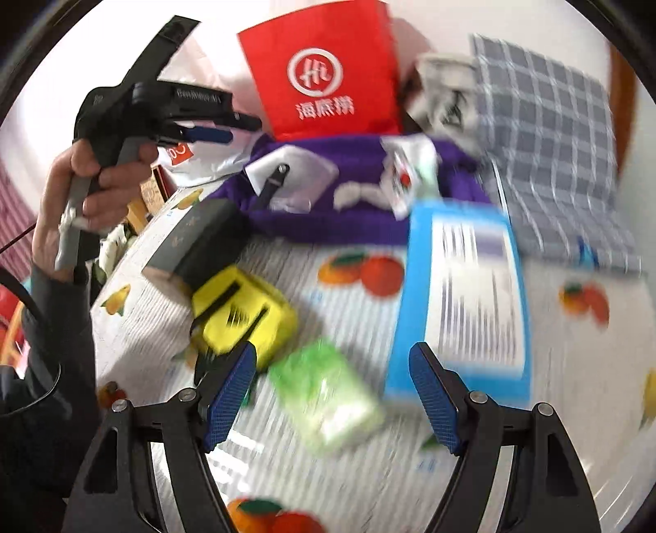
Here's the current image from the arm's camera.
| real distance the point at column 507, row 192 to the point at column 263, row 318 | 12 inches. |
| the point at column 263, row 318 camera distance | 8 inches. |
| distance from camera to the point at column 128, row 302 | 12 inches. |
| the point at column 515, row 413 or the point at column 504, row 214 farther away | The point at column 504, row 214. |
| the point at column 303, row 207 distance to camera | 12 inches. |
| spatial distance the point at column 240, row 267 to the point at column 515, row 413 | 11 inches. |
